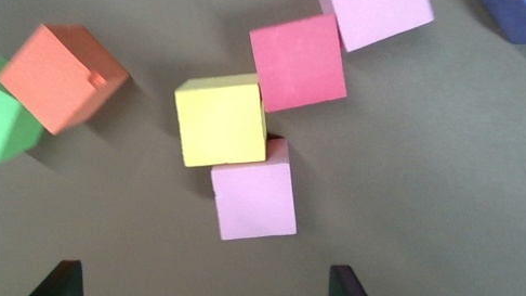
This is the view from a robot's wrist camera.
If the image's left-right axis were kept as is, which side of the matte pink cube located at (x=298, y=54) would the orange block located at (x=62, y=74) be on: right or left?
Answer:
left
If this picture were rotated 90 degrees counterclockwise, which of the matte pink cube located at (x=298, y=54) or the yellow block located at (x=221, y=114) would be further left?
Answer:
the matte pink cube
